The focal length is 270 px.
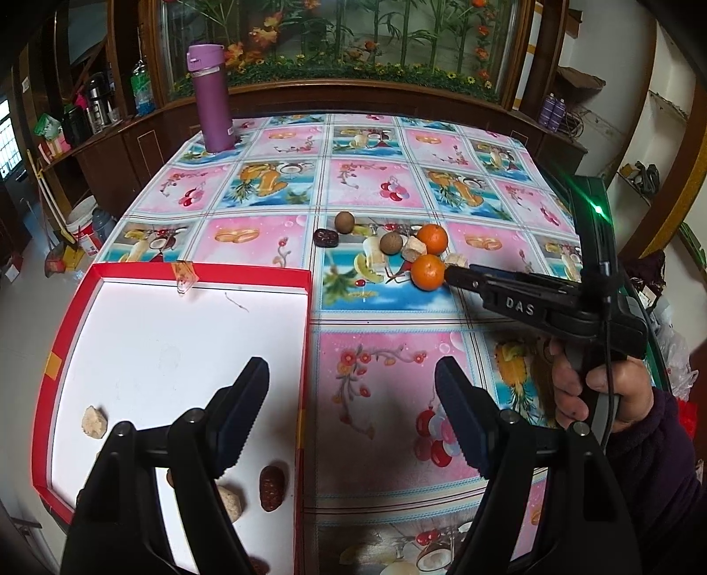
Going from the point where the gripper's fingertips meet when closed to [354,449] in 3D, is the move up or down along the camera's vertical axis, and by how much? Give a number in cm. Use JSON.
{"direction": "down", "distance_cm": 7.2}

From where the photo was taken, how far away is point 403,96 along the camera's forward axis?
99.9 cm

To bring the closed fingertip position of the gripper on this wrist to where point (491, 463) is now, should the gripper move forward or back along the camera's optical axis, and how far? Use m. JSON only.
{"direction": "back", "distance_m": 0.072}

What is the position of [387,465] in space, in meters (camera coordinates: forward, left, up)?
(0.156, -0.025, -0.118)

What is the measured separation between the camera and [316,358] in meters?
0.203

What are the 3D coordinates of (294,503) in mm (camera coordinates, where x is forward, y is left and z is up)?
(128, 35, -131)

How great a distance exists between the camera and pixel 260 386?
10.2cm

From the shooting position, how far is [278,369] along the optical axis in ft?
0.631

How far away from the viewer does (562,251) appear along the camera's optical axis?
310mm

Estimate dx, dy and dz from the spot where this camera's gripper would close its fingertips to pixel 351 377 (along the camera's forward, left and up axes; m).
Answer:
(0.065, -0.001, -0.029)

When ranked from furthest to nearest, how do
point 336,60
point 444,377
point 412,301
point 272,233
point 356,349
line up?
point 336,60
point 272,233
point 412,301
point 356,349
point 444,377

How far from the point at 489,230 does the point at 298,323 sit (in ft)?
0.870

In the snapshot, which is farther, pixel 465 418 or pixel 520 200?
pixel 520 200

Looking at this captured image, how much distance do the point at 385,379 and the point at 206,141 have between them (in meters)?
0.503

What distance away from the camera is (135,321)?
0.648 feet

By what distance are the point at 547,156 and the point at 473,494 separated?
5.379 feet

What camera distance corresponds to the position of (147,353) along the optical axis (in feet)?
0.596

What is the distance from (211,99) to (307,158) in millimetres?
217

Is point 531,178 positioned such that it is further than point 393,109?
No

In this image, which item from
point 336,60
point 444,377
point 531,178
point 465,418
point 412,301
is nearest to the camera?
point 465,418

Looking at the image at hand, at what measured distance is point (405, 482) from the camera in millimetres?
148

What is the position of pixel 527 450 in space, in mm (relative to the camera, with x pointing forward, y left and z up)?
(54, -49, -44)

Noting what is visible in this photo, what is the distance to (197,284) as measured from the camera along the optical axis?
226mm

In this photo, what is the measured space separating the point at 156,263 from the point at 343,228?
192mm

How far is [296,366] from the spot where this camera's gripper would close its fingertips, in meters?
0.079

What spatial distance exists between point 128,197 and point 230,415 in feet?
5.426

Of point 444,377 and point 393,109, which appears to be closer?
point 444,377
